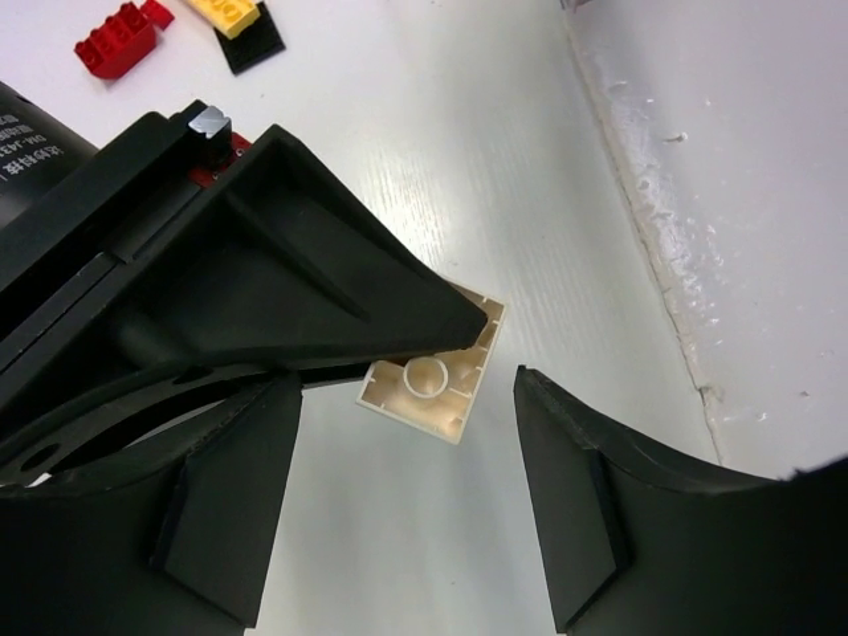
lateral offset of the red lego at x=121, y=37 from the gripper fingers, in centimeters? left by 23.7 cm
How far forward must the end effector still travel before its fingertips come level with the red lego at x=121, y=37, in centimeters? 35.6 cm
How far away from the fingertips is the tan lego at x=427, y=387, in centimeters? 0.7 cm
